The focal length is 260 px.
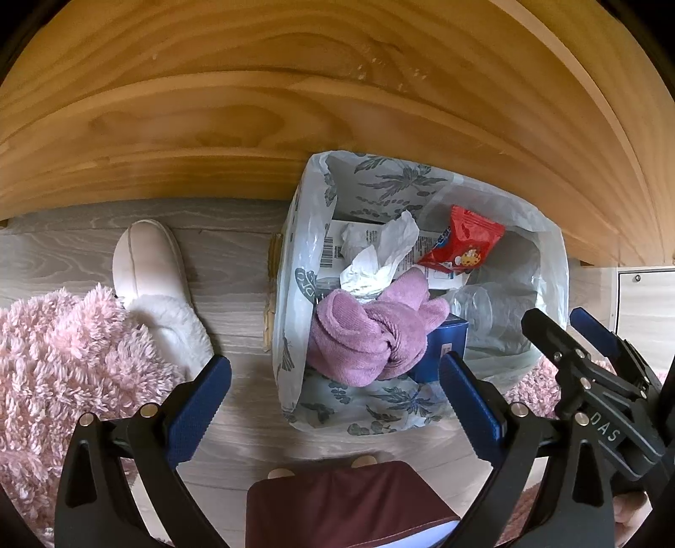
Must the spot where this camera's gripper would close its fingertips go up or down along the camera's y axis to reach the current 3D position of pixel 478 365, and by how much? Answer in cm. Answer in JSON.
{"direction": "down", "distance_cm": 5.7}

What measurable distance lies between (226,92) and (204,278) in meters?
0.263

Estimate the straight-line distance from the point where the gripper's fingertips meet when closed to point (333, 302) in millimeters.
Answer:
43

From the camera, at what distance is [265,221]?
32.5 cm

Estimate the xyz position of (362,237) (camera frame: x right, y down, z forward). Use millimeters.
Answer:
(27, -44, 245)

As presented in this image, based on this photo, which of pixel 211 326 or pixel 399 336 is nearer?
pixel 399 336

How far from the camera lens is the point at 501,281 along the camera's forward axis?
261mm

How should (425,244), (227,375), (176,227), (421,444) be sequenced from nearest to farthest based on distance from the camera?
(227,375) → (425,244) → (176,227) → (421,444)

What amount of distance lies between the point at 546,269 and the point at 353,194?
0.716ft

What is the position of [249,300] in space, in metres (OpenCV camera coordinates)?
(-0.109, 0.023, 0.324)

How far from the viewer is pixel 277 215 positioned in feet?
1.075

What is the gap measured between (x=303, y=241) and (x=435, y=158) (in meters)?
0.103

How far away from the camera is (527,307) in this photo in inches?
9.10

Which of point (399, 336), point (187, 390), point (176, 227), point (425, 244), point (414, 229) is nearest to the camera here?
point (187, 390)

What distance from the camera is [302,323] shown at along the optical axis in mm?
154

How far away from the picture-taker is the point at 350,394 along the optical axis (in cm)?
21.0

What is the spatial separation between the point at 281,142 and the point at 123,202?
0.299m

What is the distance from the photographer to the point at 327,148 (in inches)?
5.93

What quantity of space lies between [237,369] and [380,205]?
27.2 centimetres

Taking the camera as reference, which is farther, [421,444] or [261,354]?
[421,444]

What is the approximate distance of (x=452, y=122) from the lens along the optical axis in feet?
0.349

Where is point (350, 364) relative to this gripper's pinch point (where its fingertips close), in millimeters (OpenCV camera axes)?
(11, 17, 29)

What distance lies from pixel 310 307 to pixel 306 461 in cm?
32.9

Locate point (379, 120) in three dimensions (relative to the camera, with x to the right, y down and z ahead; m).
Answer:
(0.024, -0.086, 0.116)

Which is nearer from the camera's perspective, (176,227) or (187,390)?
(187,390)

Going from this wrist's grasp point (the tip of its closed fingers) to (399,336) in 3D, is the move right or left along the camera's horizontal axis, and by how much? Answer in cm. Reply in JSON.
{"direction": "right", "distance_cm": 4.0}

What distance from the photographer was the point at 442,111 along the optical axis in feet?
0.325
